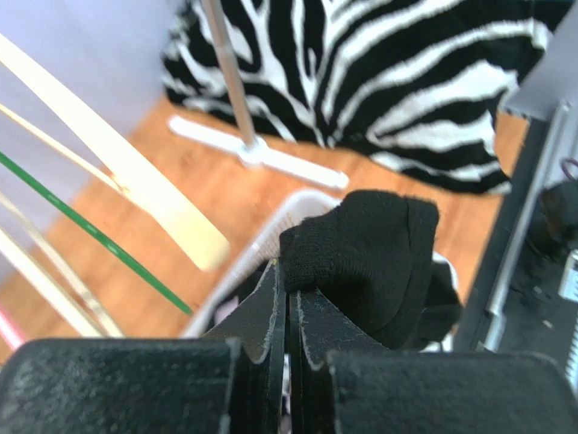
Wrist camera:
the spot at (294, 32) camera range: 66 cm
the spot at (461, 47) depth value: 58 cm
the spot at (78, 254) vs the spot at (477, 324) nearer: the spot at (477, 324)
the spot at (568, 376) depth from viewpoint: 53 cm
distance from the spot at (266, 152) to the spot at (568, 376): 58 cm
